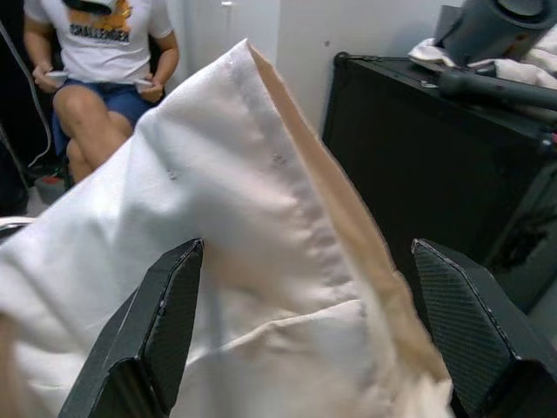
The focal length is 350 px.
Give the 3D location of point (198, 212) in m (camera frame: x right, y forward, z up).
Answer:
(-0.023, 0.104, -0.002)

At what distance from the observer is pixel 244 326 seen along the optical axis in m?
0.115

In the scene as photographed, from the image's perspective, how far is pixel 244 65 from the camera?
95mm

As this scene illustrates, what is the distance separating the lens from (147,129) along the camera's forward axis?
0.111 metres

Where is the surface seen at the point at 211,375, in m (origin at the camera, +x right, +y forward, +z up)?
(-0.022, 0.118, -0.058)

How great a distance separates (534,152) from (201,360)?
43.2cm

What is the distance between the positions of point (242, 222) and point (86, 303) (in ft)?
0.215

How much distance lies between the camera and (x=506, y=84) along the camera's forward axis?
0.474 m

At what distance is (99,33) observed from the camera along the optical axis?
119.0cm

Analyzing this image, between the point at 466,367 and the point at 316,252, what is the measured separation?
48mm

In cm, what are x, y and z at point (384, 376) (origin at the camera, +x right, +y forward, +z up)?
(3.4, 11.3, -5.6)

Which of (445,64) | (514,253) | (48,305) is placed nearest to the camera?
(48,305)

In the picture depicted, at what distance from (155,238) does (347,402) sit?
0.081 meters

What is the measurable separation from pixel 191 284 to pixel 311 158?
51mm

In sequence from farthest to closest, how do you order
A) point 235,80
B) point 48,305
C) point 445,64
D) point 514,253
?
point 445,64 > point 514,253 > point 48,305 > point 235,80

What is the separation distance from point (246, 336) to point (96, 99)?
1123 mm

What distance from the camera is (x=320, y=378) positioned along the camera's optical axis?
11.5 cm

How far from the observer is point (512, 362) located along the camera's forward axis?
65 mm

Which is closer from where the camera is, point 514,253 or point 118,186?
point 118,186

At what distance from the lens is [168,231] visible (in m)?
0.107

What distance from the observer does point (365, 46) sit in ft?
2.612

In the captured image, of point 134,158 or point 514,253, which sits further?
point 514,253

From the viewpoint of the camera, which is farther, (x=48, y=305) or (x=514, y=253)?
(x=514, y=253)
